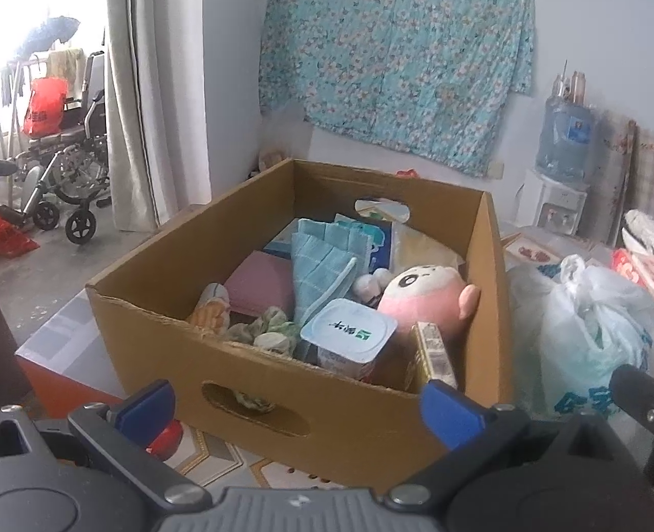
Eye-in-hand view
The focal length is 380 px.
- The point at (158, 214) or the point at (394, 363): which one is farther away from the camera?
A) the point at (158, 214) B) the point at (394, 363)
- A
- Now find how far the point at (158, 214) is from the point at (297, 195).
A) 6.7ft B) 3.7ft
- B
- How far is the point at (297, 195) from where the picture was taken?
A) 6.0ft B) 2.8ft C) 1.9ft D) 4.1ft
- C
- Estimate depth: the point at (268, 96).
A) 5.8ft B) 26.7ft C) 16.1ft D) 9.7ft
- A
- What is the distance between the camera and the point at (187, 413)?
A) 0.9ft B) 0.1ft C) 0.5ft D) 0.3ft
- A
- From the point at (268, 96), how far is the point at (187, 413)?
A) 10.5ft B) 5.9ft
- B
